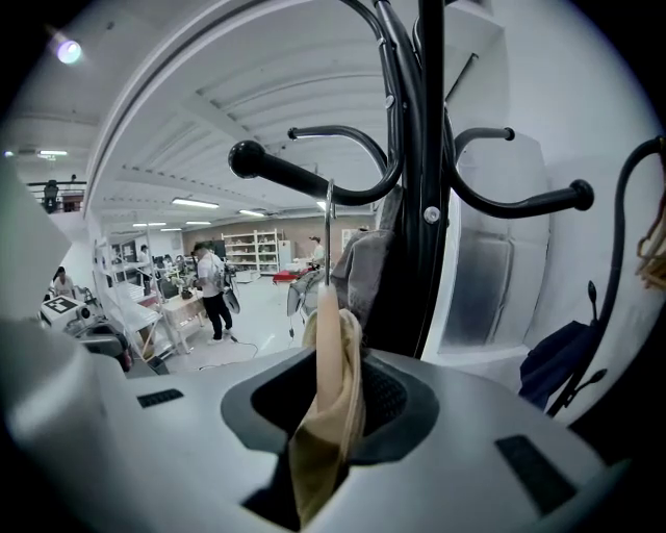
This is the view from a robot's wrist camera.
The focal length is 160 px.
closer to camera: pixel (467, 218) or the rack pole seen at (427, 157)?
The rack pole seen at (427, 157)
what is distance between the rack pole seen at (427, 157) and pixel (250, 352)
(Unit: cm) A rough figure will do.
Around 270 cm
what is distance of pixel (351, 132) to the camera
(Unit: cm) A rough figure will do.
Around 14 cm
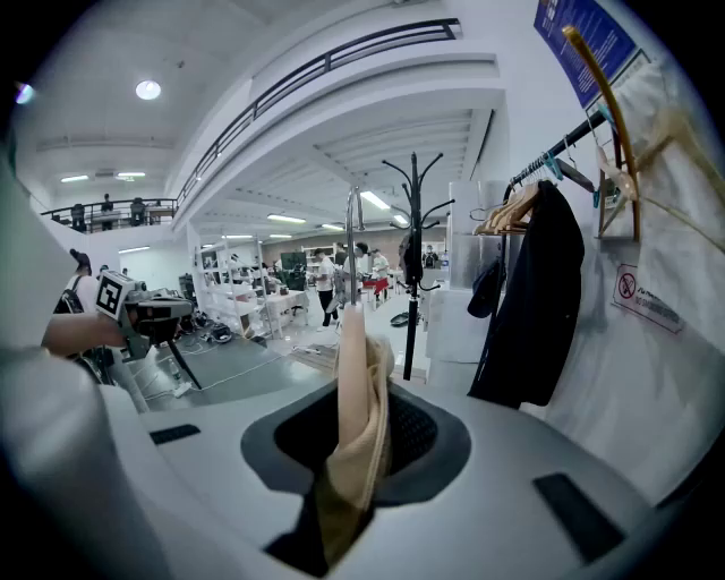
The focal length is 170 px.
closer to camera: pixel (341, 218) or pixel (286, 330)?
Pixel (286, 330)
what is distance between pixel (287, 160) and pixel (378, 162)
(Unit: cm) A rough figure will do.
Around 136 cm
what is distance of pixel (468, 195) to the camera
(Unit: cm) A rough figure will do.
Around 85 cm
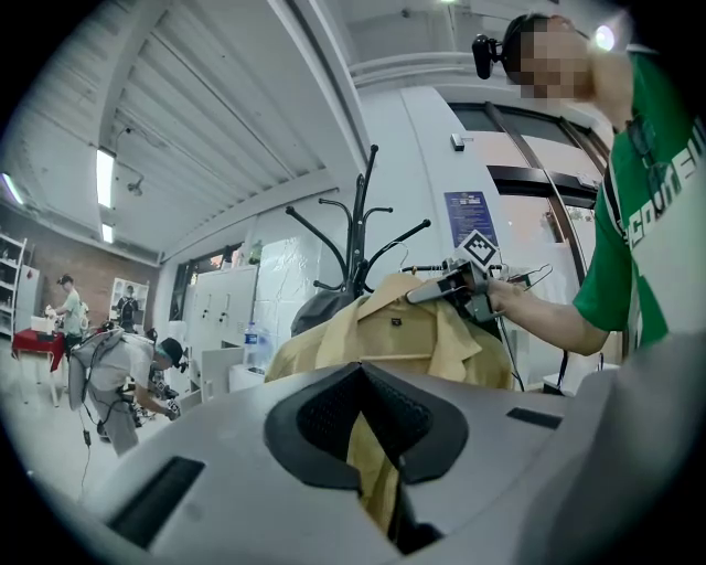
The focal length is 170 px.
closer to camera: pixel (306, 156) or pixel (373, 327)?
Pixel (373, 327)
what is distance between pixel (398, 200) and the shirt seen at (408, 332)
(Unit: cm) A rough figure will do.
Around 119 cm
what is distance of pixel (236, 284) to the camera
(Unit: cm) A rough figure will do.
Around 91 cm
